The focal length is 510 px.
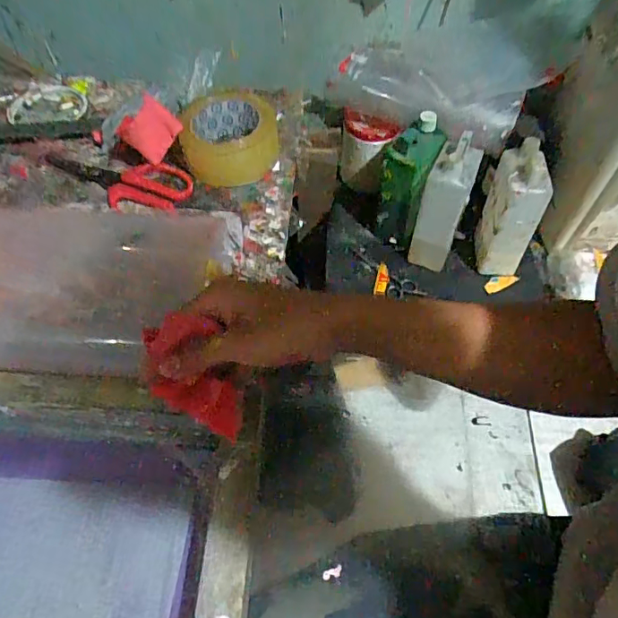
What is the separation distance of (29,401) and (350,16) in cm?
79.2

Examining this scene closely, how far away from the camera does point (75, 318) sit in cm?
49.1

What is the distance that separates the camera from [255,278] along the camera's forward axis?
51.5cm

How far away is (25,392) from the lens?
410 mm

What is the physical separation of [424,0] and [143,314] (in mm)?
696

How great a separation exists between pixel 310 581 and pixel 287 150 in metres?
0.447

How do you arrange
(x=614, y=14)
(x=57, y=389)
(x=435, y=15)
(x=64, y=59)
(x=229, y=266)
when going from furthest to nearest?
(x=435, y=15) → (x=64, y=59) → (x=614, y=14) → (x=229, y=266) → (x=57, y=389)

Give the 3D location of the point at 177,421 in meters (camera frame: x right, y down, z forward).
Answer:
(-0.110, 0.094, 0.424)

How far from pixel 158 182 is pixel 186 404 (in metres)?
0.285

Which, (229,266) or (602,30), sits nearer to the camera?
(229,266)

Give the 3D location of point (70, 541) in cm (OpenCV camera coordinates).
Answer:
(-18.4, 17.9, 38.9)

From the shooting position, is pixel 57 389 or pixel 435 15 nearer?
pixel 57 389

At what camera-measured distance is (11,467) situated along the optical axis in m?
0.413

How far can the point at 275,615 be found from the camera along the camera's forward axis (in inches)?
16.26

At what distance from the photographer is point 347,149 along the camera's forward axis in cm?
84.0

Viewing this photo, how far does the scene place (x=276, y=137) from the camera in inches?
22.66

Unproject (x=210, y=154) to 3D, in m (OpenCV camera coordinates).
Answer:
(-0.111, -0.176, 0.575)

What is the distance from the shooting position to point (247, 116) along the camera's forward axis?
0.602 m

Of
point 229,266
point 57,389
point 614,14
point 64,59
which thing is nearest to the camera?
point 57,389

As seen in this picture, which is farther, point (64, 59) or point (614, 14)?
point (64, 59)

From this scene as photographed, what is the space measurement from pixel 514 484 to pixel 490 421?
0.055 metres

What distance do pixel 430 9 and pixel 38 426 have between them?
845mm

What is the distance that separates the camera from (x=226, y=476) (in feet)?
1.392
